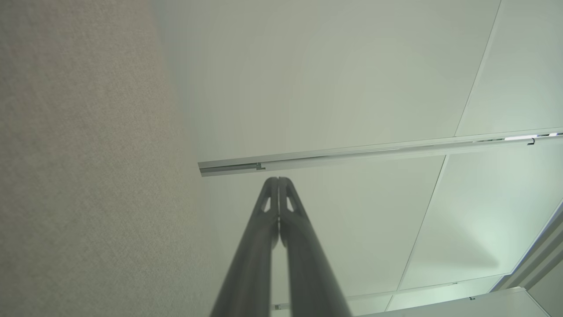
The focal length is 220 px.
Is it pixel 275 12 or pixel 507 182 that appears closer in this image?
pixel 275 12

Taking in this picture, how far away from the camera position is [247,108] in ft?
1.756

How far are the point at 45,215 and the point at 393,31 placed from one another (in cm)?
64.2

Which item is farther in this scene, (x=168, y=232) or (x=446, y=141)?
(x=446, y=141)

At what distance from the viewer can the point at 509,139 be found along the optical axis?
0.655 metres

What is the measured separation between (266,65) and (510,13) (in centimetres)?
61.4

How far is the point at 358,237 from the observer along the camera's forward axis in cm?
83.9

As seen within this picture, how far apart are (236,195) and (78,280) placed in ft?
1.847

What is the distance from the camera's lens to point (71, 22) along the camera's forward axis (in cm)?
16.2

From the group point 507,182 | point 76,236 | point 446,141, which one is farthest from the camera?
point 507,182

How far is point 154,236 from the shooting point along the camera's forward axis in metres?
0.246

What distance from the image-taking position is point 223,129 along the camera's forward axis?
575mm

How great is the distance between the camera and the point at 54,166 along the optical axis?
14.2 cm

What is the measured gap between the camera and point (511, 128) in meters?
0.633

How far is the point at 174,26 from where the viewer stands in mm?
466

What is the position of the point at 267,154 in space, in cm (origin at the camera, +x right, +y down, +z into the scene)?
(-4.3, -4.0, 62.2)

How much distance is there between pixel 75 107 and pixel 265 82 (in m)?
0.394

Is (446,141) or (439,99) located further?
(446,141)

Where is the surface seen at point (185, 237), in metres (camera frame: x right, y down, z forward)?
(-0.149, 0.108, 0.329)

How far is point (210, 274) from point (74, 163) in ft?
1.089

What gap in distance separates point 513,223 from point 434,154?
620 millimetres

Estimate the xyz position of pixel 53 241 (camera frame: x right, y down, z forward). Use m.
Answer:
(-0.155, 0.049, 0.136)

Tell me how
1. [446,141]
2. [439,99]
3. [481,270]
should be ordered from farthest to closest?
1. [481,270]
2. [446,141]
3. [439,99]
